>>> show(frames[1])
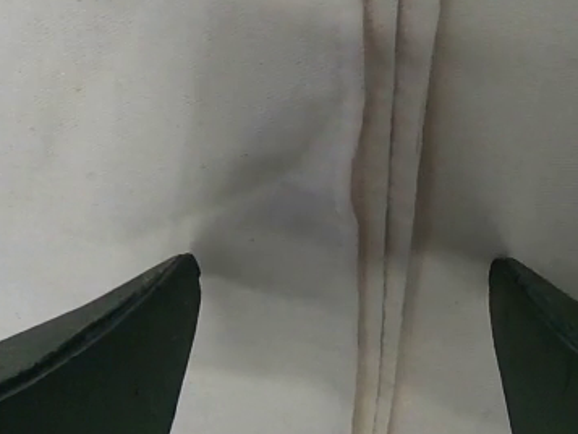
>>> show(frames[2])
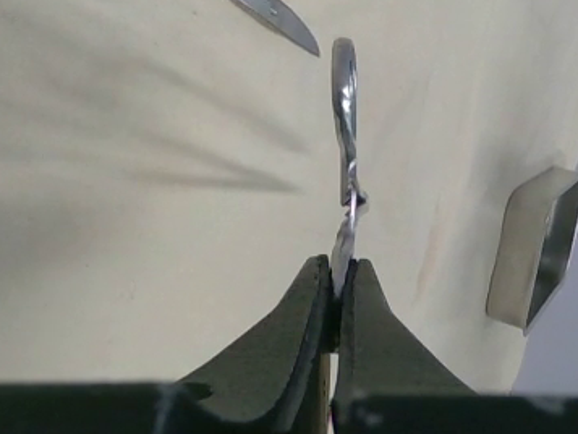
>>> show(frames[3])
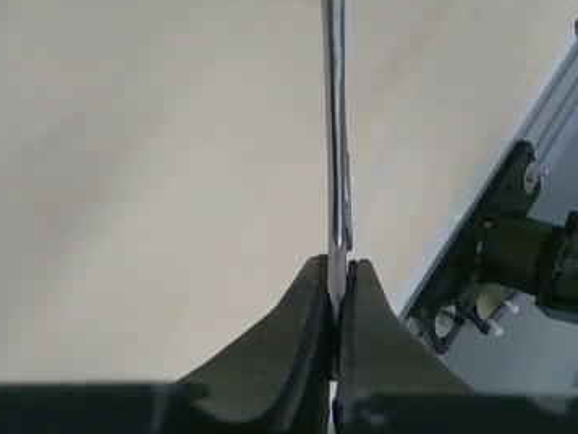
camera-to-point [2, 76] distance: 9 in
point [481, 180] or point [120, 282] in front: point [120, 282]
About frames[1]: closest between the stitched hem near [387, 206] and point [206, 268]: the stitched hem near [387, 206]
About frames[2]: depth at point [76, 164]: 7 in
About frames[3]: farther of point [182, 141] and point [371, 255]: point [371, 255]
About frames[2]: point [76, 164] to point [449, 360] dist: 18 in
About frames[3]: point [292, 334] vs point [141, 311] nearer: point [292, 334]
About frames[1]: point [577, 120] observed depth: 5 in
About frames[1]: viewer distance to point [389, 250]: 6 in
